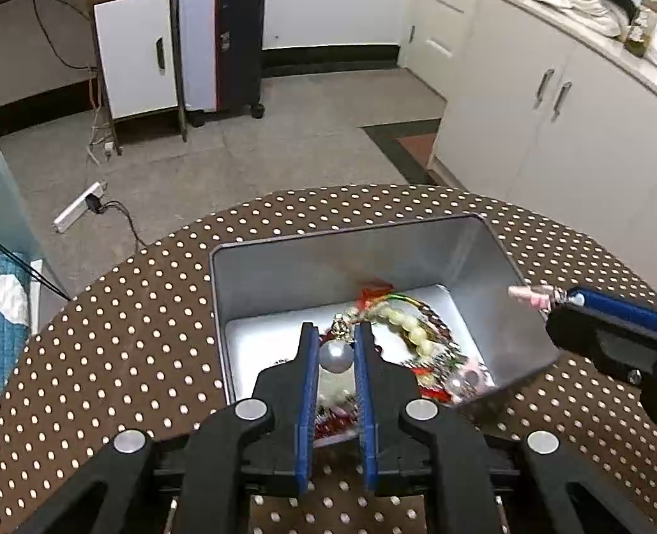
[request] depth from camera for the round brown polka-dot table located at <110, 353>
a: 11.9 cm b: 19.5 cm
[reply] b
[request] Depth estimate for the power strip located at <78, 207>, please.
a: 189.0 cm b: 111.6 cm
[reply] b
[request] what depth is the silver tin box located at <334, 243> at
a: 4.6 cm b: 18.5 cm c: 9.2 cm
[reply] b
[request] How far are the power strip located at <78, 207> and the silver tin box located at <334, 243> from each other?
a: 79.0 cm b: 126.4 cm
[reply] b
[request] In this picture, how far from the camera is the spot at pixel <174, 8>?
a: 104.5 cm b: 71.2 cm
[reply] a
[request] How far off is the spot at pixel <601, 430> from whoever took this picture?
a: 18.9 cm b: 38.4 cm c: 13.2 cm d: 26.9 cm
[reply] a
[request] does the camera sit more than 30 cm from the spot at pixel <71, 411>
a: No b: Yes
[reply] a
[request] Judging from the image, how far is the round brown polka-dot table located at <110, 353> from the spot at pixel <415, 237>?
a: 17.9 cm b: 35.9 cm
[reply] a
